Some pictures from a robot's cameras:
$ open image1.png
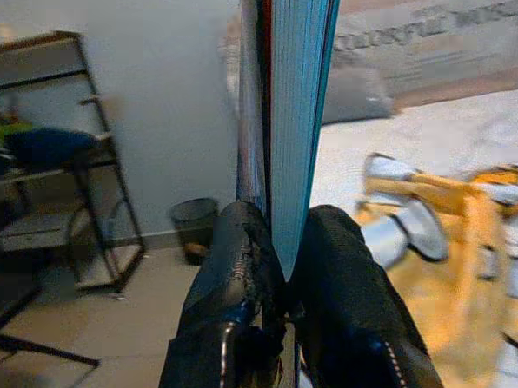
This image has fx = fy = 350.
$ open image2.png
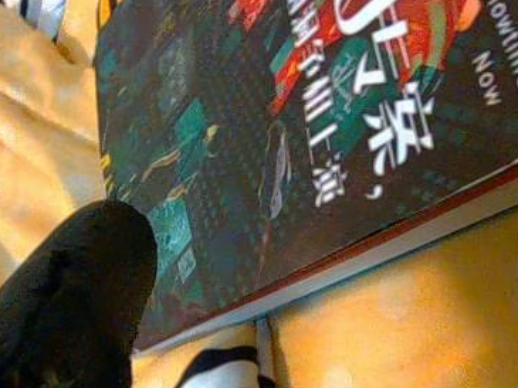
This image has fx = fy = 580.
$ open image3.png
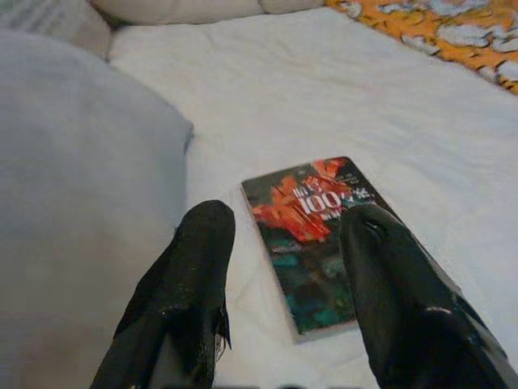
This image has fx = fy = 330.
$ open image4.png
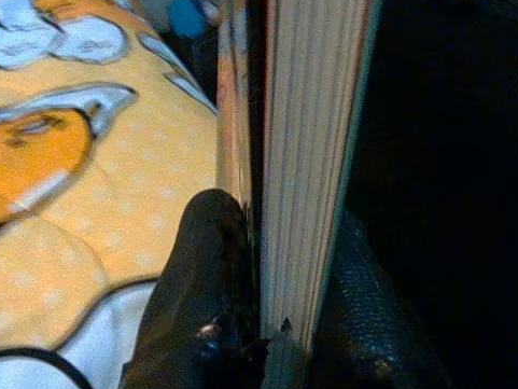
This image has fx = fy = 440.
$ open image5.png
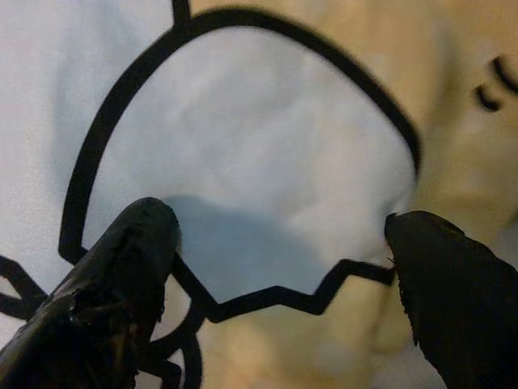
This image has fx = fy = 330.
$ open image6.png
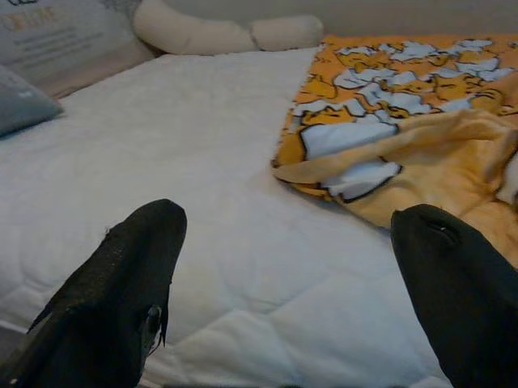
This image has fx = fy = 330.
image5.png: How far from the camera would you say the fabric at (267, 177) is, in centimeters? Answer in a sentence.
I'd estimate 10.6 cm.
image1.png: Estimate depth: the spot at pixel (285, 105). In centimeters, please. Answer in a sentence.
It's roughly 6.7 cm from the lens.
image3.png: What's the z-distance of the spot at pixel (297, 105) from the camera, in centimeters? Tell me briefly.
Maybe 56.9 cm.
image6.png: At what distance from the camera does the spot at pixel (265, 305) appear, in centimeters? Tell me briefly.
34.4 cm from the camera.
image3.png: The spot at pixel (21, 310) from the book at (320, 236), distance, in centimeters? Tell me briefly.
Just about 24.8 cm.
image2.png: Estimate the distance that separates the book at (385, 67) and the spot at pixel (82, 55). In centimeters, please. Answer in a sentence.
That's roughly 20.8 cm.
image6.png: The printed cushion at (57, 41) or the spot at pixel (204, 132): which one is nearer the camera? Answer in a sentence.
It's the spot at pixel (204, 132).
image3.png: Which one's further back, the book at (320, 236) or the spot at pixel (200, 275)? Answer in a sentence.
The book at (320, 236) sits farther back.
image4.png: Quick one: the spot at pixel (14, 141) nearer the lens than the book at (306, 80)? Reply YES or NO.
NO
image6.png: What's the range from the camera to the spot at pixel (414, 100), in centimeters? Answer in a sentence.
It's roughly 66.8 cm from the lens.
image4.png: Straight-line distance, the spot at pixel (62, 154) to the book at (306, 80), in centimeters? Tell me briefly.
Close to 33.9 cm.
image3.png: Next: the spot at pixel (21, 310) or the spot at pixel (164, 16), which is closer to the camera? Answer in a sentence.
It looks like the spot at pixel (21, 310) is nearer.
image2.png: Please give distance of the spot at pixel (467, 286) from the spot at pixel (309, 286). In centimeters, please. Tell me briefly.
Roughly 3.6 cm in a straight line.
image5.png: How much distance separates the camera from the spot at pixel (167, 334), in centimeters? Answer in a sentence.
That's 10.8 cm.
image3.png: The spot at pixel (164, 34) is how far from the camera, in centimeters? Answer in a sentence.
The camera is 87.9 cm from the spot at pixel (164, 34).
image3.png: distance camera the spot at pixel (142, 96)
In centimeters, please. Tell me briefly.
Close to 33.8 cm.
